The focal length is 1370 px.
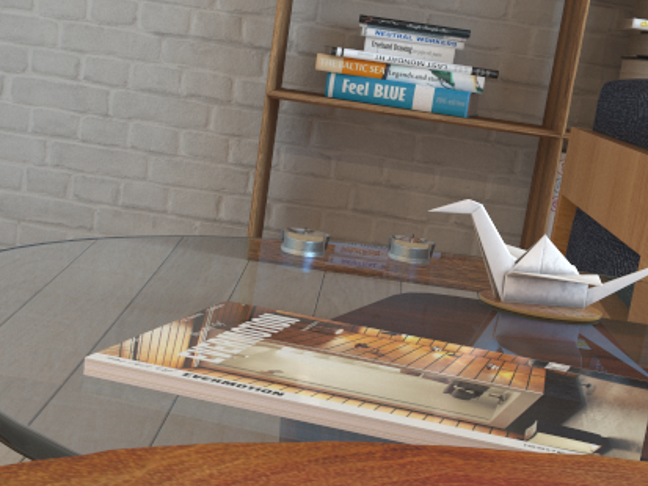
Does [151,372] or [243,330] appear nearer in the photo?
[151,372]

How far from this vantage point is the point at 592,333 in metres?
1.18

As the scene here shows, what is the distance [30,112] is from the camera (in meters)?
3.54

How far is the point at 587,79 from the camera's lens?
347cm

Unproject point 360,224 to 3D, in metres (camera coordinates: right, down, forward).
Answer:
(0.09, -0.04, 3.54)

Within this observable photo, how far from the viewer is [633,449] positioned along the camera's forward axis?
76 cm

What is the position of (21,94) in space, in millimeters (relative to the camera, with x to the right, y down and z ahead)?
(-767, -368, 3538)

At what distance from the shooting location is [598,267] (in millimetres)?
2255

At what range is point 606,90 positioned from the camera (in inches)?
103

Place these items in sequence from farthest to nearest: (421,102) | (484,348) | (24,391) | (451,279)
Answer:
(421,102)
(451,279)
(484,348)
(24,391)

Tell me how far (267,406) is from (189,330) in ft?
0.51

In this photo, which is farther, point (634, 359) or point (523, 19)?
point (523, 19)

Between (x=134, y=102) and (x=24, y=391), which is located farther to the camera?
(x=134, y=102)

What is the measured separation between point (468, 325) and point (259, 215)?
7.18 feet

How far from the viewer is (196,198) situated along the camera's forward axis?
3551 mm

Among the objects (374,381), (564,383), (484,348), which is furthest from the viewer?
(484,348)

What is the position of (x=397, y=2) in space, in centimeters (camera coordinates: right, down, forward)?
(18, -58, 347)

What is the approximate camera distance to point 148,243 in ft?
4.33

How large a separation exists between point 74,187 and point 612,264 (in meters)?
1.80

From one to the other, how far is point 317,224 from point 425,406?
2762 mm

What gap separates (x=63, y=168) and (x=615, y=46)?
1.41m

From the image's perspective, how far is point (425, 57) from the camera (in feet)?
10.6

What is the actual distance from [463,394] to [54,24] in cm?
285
